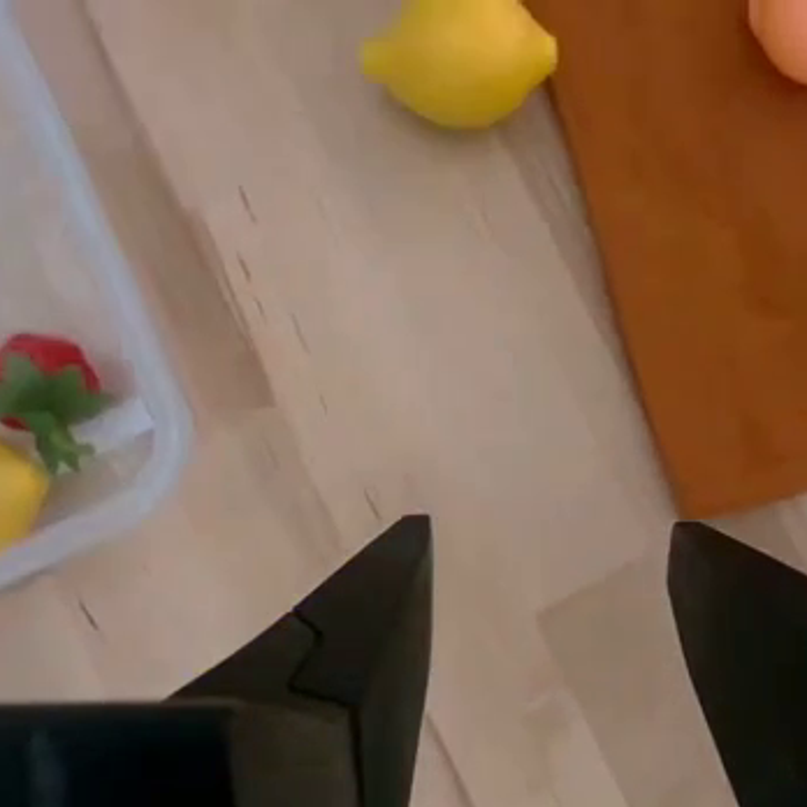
If your gaze crosses the photo side to side and lands on the strawberry near (35, 390) later than the yellow lemon near (462, 56), which edge is it heading toward, left or right?
a: left
b: right

a

To help a person at the camera spot the yellow lemon near (462, 56), should I tell them it's left or right of the strawberry near (35, 390)?
a: right
b: left

a

